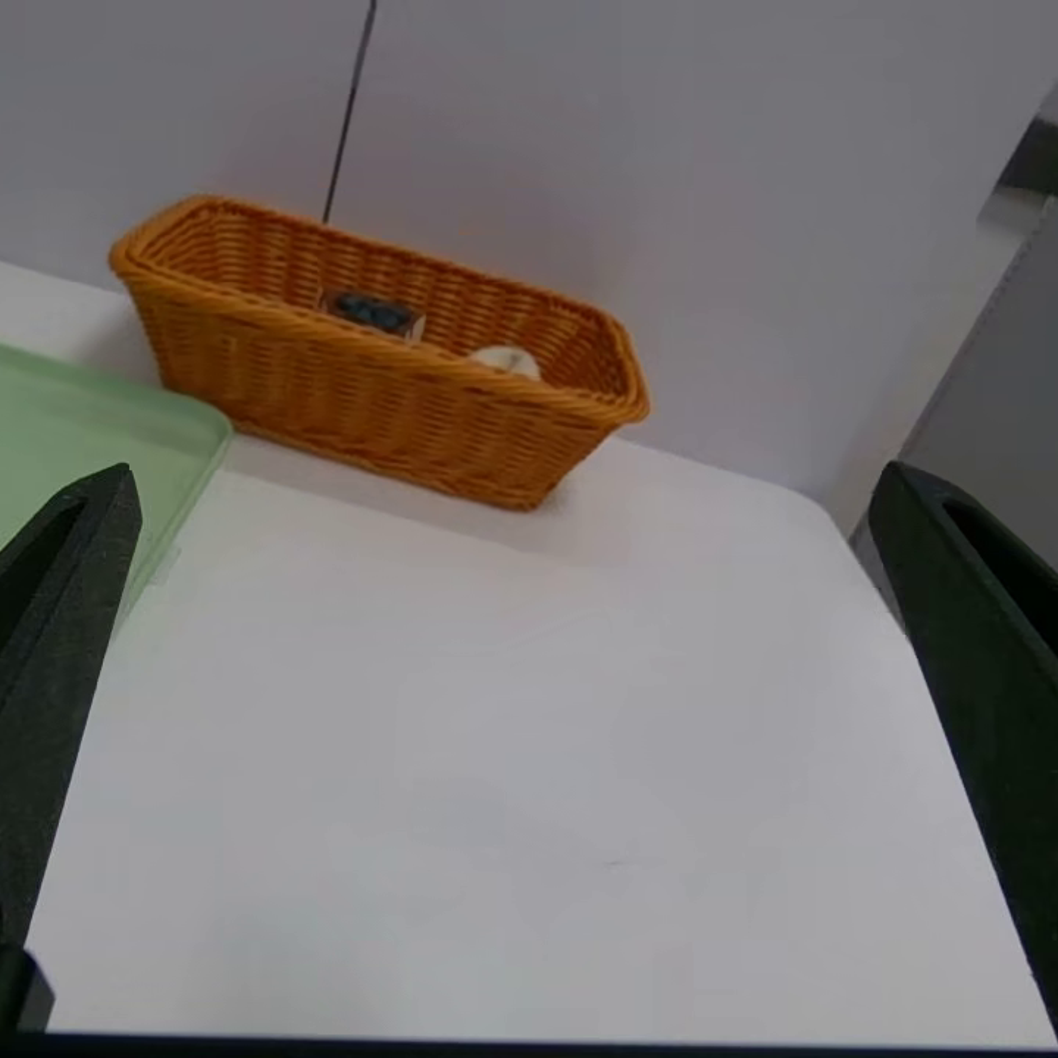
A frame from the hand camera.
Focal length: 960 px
length of the orange basket near (388,406):
25.3 centimeters
